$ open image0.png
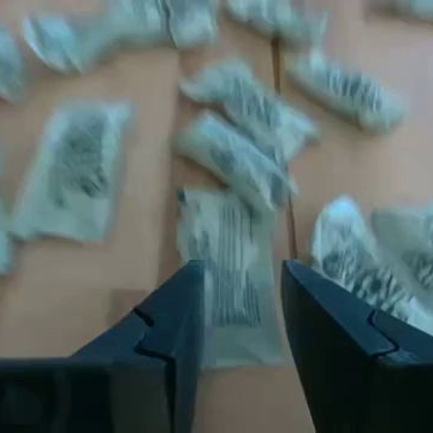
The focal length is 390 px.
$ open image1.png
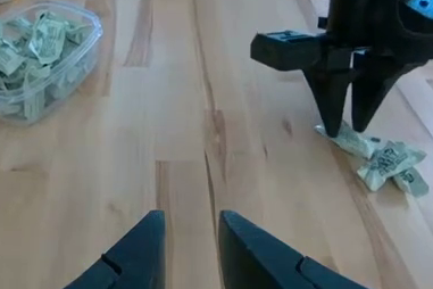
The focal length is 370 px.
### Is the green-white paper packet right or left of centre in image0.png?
left

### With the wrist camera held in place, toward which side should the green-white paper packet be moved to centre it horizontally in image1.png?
left

